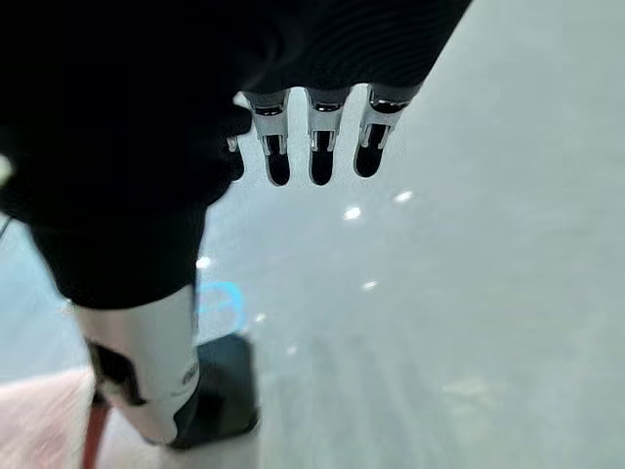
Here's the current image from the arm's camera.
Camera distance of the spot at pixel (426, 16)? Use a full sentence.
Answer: The estimated depth of the spot at pixel (426, 16) from the camera is 74 millimeters.
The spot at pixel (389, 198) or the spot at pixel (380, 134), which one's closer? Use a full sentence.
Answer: Of the two, the spot at pixel (380, 134) and the spot at pixel (389, 198), the one nearest the camera is the spot at pixel (380, 134).
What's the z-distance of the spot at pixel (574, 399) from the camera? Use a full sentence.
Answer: The camera sees the spot at pixel (574, 399) at a depth of 199 millimeters.
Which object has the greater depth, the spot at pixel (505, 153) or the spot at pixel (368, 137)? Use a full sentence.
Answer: Comparing the spot at pixel (368, 137) and the spot at pixel (505, 153), the more distant object is the spot at pixel (505, 153).
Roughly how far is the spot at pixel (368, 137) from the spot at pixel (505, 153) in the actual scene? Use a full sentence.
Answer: A string stretched from the spot at pixel (368, 137) to the spot at pixel (505, 153) would measure 261 millimeters.
